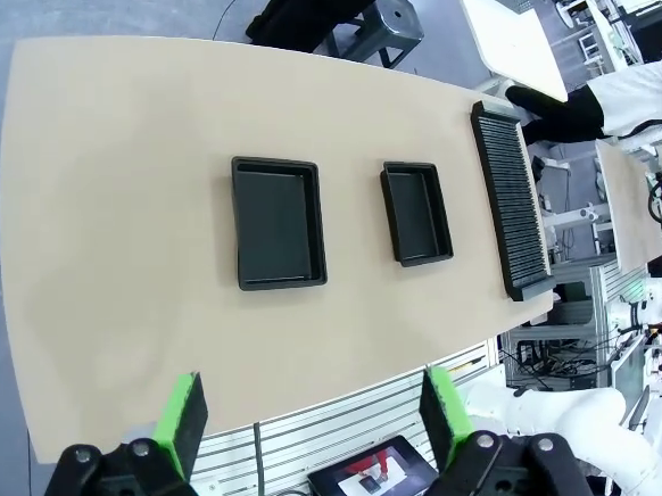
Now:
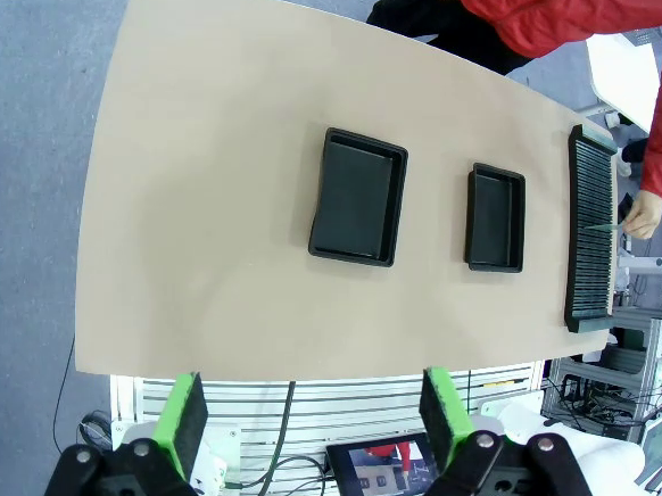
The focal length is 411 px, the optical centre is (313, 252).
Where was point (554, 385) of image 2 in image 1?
[509, 354]
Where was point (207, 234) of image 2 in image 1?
[134, 294]
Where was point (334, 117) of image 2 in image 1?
[236, 146]
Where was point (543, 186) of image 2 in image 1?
[454, 169]
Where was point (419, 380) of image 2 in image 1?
[384, 385]
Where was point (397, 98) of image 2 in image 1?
[295, 114]
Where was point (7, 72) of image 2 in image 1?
out of view
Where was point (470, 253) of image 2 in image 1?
[399, 251]
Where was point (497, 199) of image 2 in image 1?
[413, 193]
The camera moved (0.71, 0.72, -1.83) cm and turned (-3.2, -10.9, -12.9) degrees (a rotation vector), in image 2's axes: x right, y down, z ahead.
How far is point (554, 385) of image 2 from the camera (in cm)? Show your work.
Same point in image 1: (509, 354)
Lens distortion: too large to triangulate
Depth by eye: about 190.1 cm
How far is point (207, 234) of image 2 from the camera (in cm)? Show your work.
Same point in image 1: (134, 294)
Lens distortion: too large to triangulate
Depth by eye: about 55.2 cm
